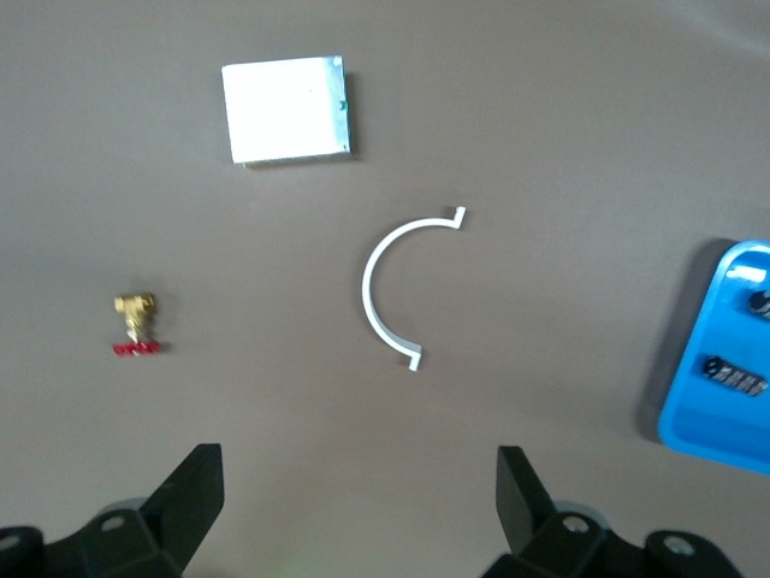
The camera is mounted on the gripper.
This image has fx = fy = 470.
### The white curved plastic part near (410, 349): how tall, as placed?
It's 2.6cm tall.

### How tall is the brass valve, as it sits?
It stands 2.2cm high.

